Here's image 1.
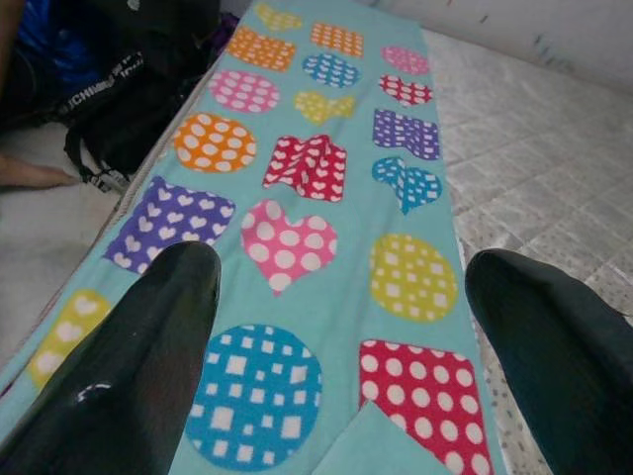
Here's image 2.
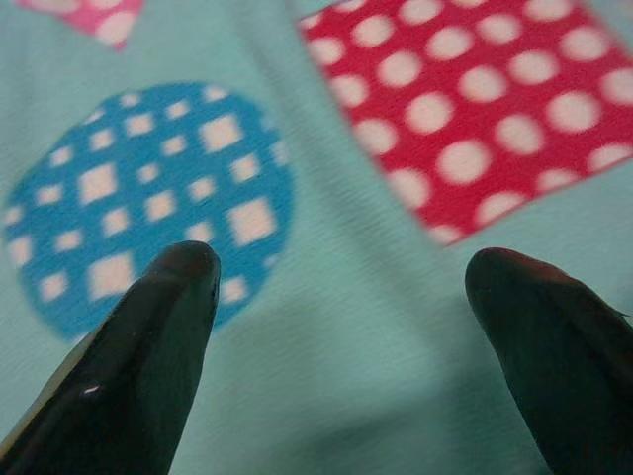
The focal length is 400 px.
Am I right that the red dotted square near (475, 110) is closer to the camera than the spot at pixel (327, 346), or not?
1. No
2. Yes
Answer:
1. No
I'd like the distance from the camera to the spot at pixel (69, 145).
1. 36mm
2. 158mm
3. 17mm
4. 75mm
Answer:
2. 158mm
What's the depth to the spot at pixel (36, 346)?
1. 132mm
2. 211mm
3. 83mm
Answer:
1. 132mm
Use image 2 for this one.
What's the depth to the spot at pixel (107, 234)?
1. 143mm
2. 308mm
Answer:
1. 143mm
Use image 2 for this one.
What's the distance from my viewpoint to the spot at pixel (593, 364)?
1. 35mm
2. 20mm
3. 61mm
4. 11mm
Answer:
3. 61mm
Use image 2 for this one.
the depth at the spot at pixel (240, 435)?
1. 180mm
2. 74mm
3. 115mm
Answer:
3. 115mm
